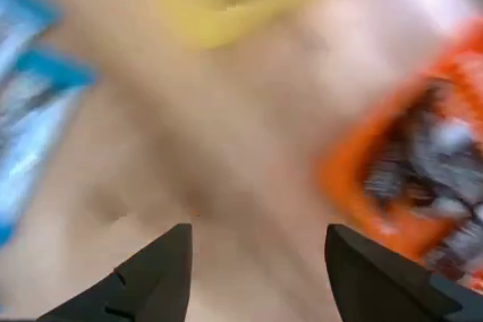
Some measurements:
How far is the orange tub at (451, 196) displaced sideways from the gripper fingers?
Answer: Right by 10.9 centimeters.
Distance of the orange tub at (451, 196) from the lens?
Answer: Approx. 20.1 centimeters.
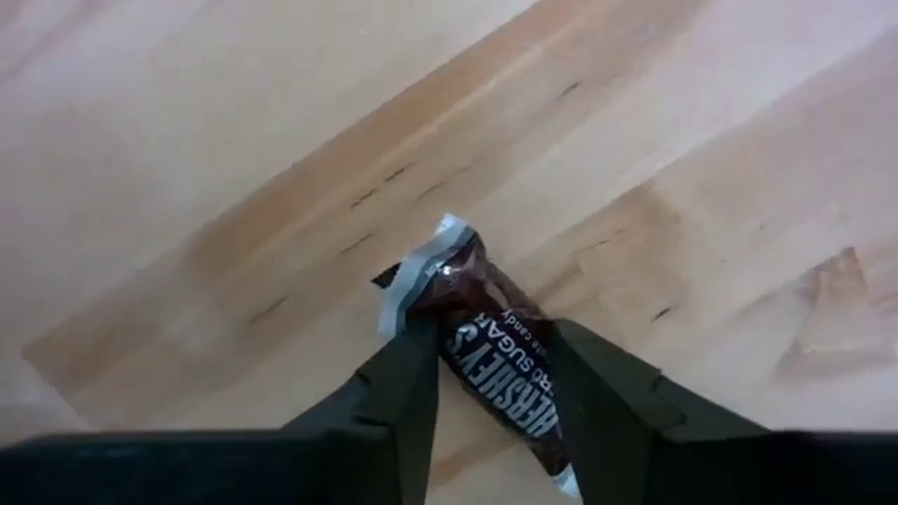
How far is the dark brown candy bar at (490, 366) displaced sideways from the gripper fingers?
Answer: Left by 0.2 centimeters.
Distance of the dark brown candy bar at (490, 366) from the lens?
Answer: Approx. 9.5 centimeters.
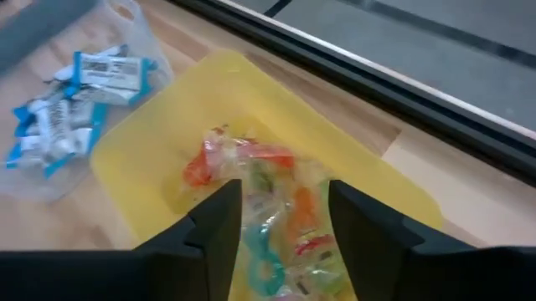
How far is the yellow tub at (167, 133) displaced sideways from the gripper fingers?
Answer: Left by 8.8 centimeters.
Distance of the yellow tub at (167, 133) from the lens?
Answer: Approx. 21.4 centimeters.
